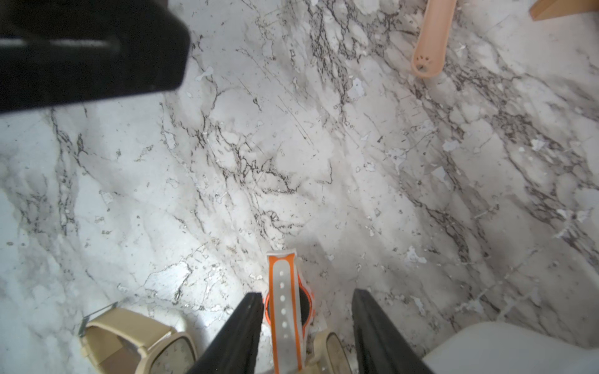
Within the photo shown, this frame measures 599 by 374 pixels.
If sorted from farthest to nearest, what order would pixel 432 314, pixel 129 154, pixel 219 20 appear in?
pixel 219 20
pixel 129 154
pixel 432 314

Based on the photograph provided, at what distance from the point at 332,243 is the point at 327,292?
0.030 meters

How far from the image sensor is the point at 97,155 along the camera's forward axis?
0.518ft

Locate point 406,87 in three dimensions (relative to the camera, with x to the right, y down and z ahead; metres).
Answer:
(0.084, -0.073, 0.168)

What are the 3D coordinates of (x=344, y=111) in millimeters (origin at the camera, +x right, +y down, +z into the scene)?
(34, -54, 164)

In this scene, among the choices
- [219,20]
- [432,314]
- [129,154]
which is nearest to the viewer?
[432,314]

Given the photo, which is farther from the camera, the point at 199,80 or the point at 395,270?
the point at 199,80

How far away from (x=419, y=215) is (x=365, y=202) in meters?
0.038

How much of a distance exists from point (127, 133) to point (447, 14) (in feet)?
0.835

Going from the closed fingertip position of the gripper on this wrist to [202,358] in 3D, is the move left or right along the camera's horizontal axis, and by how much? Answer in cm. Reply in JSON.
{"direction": "left", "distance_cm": 2.9}

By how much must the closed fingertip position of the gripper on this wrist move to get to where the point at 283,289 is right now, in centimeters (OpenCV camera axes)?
(-0.9, -0.2, 1.1)

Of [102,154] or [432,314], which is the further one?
[102,154]

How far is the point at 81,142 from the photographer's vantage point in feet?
0.524

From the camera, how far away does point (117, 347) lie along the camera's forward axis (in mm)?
130

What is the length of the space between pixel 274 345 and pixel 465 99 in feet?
0.682

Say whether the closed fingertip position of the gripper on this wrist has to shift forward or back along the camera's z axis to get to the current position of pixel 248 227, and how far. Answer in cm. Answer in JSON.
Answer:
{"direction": "forward", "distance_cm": 5.3}

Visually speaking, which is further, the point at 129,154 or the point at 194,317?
the point at 129,154

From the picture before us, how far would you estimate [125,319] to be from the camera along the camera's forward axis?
0.409 feet

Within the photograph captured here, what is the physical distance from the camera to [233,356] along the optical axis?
0.203 feet

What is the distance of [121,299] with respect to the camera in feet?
0.459

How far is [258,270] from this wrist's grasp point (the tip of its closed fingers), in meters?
0.056

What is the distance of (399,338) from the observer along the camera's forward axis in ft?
0.217

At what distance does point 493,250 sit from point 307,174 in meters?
0.138

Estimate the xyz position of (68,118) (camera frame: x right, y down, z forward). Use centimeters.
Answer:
(-18.1, -4.9, 16.3)

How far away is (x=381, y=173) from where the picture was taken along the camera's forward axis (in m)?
0.155

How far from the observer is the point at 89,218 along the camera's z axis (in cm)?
14.9

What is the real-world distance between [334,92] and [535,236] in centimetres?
17.3
